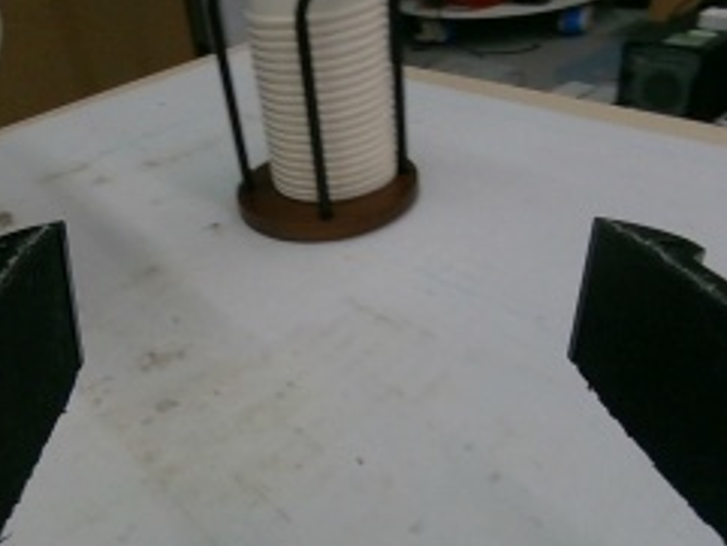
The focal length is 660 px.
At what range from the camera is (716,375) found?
8.2 centimetres

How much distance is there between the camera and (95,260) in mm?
352

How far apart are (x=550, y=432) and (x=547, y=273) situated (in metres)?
0.098

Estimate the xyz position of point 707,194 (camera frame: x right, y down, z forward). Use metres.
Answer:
(0.174, -0.040, 0.363)

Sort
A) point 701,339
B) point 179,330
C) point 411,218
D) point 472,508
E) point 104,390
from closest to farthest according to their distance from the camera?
point 701,339, point 472,508, point 104,390, point 179,330, point 411,218

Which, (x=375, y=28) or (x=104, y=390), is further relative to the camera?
(x=375, y=28)

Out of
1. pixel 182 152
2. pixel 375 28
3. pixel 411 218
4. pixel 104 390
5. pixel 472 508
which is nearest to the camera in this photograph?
pixel 472 508

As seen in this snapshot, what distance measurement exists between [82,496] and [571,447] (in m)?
0.170

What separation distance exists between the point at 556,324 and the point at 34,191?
0.357 meters

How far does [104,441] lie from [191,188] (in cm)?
21.7

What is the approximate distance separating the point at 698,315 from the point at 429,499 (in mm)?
147

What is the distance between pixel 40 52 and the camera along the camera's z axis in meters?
1.823

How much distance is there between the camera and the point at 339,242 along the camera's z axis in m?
0.349

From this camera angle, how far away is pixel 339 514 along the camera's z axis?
211 millimetres

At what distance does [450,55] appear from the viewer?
2.612 meters

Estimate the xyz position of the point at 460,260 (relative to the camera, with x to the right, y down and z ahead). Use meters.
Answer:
(0.045, -0.006, 0.327)

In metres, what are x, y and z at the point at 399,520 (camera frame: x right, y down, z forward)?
(0.011, 0.078, 0.208)

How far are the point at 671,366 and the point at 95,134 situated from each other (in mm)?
523

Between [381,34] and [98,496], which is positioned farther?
[381,34]

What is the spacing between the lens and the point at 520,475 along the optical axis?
0.725 feet

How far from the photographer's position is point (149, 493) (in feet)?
0.721

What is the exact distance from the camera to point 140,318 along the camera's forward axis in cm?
30.5

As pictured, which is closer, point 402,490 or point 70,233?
point 402,490
